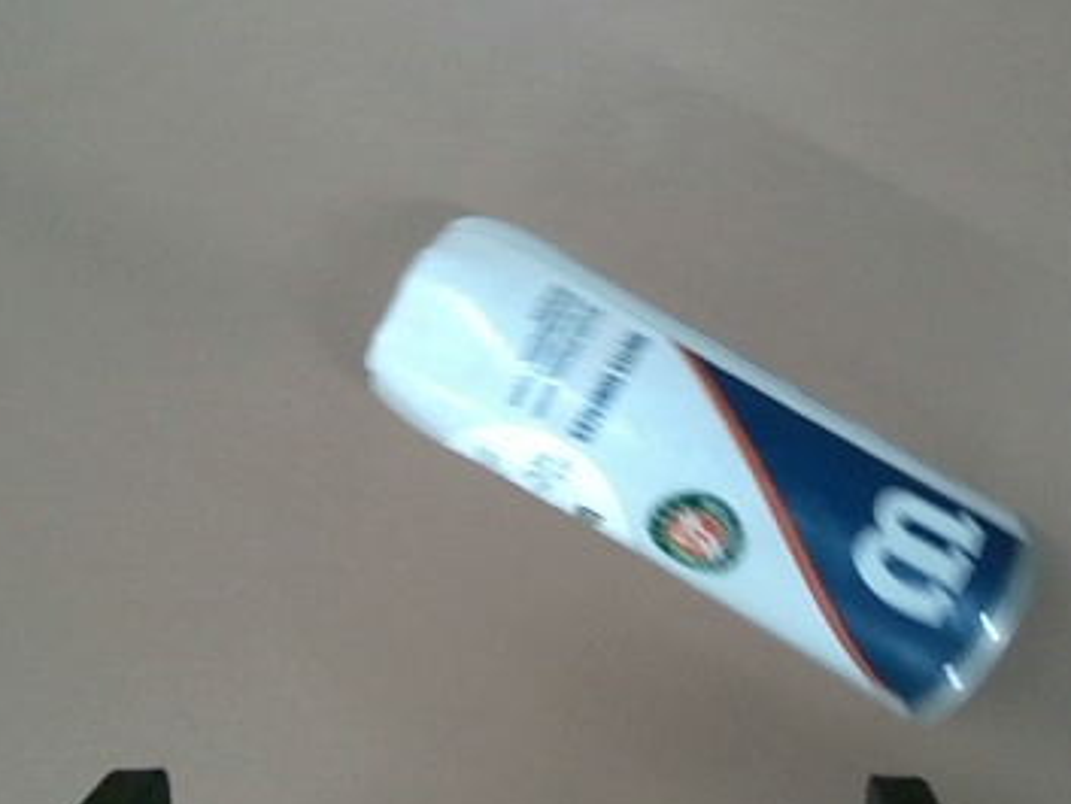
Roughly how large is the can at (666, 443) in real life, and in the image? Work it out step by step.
Physical size ≈ 21.3 cm
Edges: (399, 287), (1007, 642)
Size in pixels = √((1007 - 399)² + (642 - 287)²) = 704 px
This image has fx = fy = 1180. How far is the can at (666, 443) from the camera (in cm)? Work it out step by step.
Distance = focal length · physical size / size in pixels = 1180 · 21.3 / 704 = 35.7 cm
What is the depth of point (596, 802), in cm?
45.7
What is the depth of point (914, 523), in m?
0.355
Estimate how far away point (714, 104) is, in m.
0.411
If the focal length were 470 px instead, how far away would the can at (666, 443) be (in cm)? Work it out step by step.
Distance = focal length · physical size / size in pixels = 470 · 21.3 / 704 = 14.2 cm
